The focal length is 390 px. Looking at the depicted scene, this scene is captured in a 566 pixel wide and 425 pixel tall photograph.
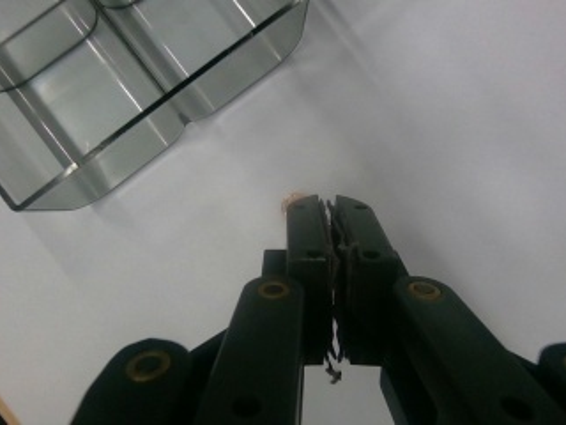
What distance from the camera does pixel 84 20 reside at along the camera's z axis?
16.8 cm

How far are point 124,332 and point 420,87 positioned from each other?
170 millimetres

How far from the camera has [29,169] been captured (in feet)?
0.538

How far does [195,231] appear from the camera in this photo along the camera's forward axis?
16.9cm

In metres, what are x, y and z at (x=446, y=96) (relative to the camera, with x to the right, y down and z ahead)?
(0.075, -0.053, 0.174)

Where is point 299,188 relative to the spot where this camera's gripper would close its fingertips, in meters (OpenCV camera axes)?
(-0.003, -0.017, 0.059)

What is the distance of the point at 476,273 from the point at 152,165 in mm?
153

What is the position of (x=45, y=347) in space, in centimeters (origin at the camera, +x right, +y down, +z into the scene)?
(-10.3, 5.9, 16.7)

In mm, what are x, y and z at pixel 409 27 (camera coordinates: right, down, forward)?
(58, -84, 174)

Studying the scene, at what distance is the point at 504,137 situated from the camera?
0.572ft

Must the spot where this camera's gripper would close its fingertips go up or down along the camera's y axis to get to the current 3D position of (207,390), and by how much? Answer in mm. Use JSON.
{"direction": "down", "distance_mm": 17}

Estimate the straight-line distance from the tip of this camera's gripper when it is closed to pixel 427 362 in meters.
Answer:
0.058

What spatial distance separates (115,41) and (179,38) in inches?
1.09

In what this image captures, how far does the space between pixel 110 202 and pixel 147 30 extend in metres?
0.077

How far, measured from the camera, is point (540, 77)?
0.175 metres

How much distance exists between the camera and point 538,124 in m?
0.175

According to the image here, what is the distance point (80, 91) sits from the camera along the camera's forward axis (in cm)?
16.7

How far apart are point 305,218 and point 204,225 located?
84mm

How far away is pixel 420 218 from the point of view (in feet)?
0.565

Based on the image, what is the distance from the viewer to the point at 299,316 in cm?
6.5

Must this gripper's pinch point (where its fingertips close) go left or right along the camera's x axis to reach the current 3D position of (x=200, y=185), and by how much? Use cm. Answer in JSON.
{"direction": "left", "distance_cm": 4.6}

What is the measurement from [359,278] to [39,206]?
11.4 cm
